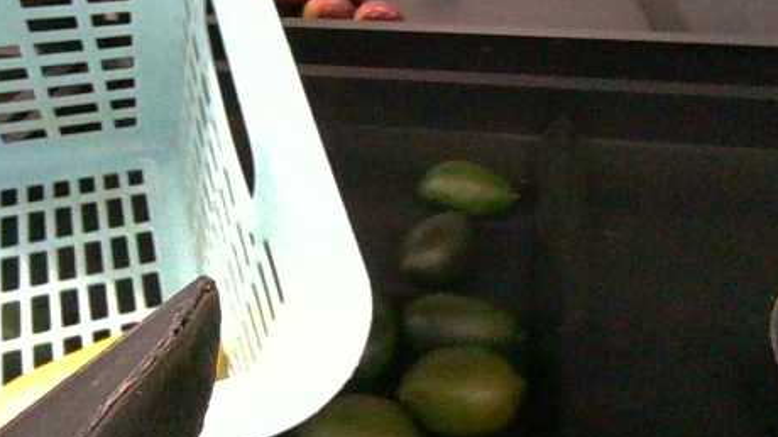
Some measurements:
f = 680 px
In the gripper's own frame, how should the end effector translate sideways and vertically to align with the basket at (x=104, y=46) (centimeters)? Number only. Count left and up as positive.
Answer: (19.4, -6.3)
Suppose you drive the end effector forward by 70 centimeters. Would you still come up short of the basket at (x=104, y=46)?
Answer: No.
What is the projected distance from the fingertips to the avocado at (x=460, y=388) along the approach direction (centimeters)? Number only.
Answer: 24.5
